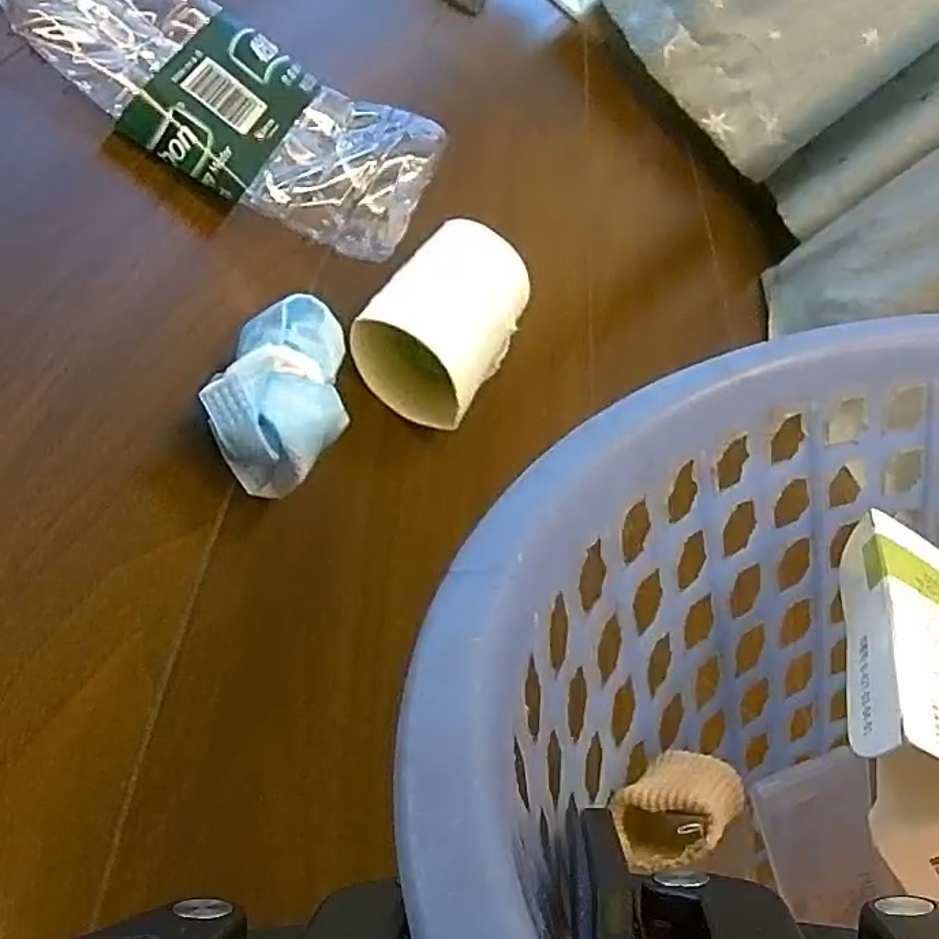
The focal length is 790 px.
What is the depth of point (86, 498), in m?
0.211
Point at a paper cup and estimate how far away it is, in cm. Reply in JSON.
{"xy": [467, 276], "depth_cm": 31.6}
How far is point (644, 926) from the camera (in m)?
0.071
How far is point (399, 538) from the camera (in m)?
0.295
